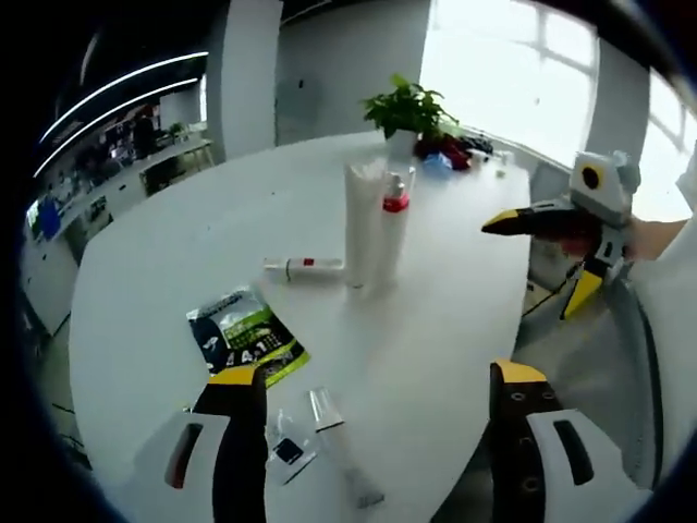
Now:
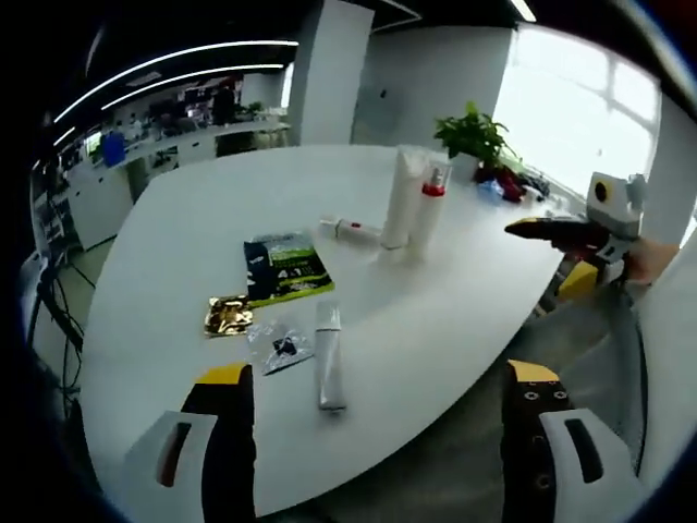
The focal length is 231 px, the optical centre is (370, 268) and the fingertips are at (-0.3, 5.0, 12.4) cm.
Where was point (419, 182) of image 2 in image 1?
[379, 199]
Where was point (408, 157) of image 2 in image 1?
[359, 171]
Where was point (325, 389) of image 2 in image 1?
[355, 492]
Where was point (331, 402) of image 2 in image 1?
[365, 497]
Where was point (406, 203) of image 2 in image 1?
[369, 231]
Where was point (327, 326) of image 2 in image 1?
[327, 423]
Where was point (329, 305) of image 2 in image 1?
[317, 392]
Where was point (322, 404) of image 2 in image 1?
[359, 503]
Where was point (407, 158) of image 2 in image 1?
[358, 172]
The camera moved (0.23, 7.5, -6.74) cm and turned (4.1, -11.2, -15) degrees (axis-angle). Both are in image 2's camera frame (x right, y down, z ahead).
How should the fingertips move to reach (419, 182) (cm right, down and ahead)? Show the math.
Same point in image 1: (379, 199)
Lens distortion: too large to triangulate
Estimated depth ≈ 29.8 cm
Right of the camera ≈ 6.7 cm
Down from the camera ≈ -11.9 cm
Offset = (right, down, depth) - fingertips = (6.7, -11.9, 29.8) - (-0.3, 5.0, 12.4) = (7.0, -16.9, 17.4) cm
Between the fingers? no
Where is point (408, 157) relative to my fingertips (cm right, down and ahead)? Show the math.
Same point in image 1: (359, 171)
Lens distortion: too large to triangulate
Estimated depth ≈ 26.5 cm
Right of the camera ≈ 4.8 cm
Down from the camera ≈ -14.1 cm
Offset = (right, down, depth) - fingertips = (4.8, -14.1, 26.5) - (-0.3, 5.0, 12.4) = (5.1, -19.1, 14.1) cm
Between the fingers? no
